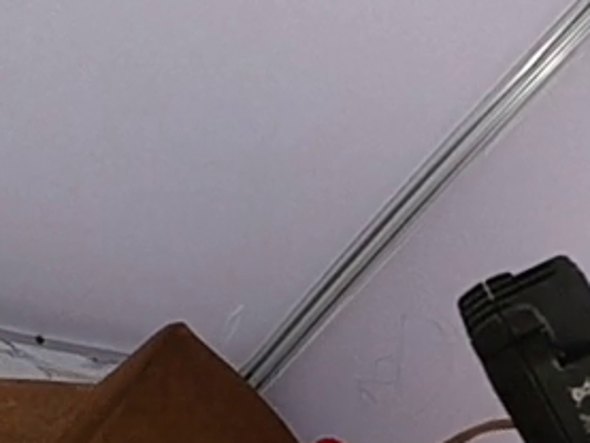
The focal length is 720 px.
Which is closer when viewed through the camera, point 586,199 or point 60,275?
point 60,275

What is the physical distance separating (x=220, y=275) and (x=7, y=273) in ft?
0.869

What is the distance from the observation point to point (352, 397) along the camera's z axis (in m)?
0.916

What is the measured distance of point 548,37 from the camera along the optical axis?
0.870 m

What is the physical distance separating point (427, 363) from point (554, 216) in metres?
0.240

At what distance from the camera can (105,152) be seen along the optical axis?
0.668 metres

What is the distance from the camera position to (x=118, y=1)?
22.87 inches

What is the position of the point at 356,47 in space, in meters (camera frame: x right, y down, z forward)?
(0.062, -0.183, 0.742)

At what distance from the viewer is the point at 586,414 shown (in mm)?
112

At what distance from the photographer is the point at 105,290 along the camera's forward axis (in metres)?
0.772

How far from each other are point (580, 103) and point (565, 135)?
0.047 m

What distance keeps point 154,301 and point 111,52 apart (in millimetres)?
323

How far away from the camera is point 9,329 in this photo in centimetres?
72.6

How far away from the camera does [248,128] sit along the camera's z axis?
740mm

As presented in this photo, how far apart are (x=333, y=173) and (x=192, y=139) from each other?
20.0 cm

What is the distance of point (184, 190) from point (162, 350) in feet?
1.707

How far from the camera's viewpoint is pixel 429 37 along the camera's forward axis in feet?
2.565

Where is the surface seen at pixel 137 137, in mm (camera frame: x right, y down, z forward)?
(-150, -82, 676)

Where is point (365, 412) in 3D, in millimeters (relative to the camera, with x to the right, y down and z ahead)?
(89, 244, 899)
